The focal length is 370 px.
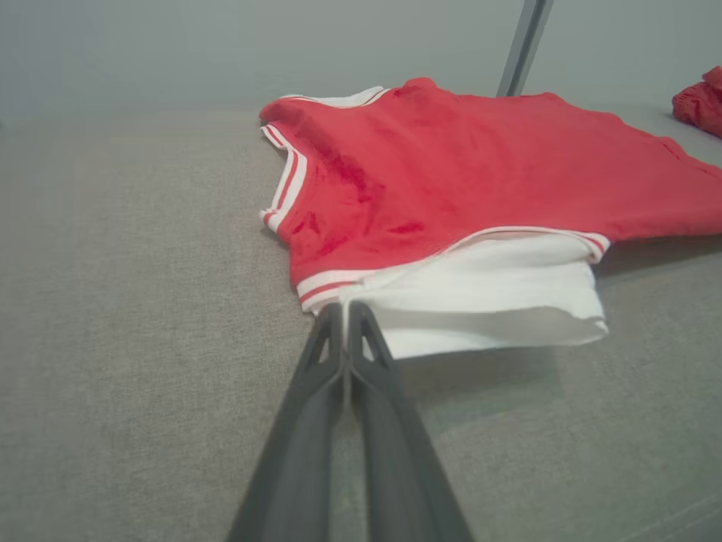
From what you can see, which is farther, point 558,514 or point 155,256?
point 155,256

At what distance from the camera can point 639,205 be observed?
0.279m

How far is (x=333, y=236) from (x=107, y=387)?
0.129m

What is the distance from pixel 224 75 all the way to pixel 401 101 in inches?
16.11

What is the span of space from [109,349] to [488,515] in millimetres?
178

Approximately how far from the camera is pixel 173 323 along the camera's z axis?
176 millimetres

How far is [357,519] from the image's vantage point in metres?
0.133

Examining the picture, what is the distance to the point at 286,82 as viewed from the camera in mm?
685

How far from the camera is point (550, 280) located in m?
0.154

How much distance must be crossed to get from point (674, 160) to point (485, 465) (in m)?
0.372

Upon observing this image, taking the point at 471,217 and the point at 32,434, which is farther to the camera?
the point at 471,217

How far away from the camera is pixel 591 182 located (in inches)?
11.85

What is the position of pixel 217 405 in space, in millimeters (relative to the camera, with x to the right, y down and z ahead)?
(-61, 57, 153)

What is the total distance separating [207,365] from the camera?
0.536 feet

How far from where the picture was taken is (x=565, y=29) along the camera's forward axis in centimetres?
77.5

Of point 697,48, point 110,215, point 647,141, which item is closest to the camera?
point 110,215

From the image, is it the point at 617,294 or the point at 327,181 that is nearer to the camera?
the point at 617,294

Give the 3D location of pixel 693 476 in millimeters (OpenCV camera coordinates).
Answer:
(154, 95, 164)

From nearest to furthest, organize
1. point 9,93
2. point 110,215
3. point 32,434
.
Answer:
point 32,434 → point 110,215 → point 9,93

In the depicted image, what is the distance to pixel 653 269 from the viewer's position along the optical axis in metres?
0.239

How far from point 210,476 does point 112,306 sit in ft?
0.331

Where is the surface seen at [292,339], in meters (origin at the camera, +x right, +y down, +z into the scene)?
(-0.033, 0.033, 0.177)

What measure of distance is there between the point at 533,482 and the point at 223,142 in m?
0.320
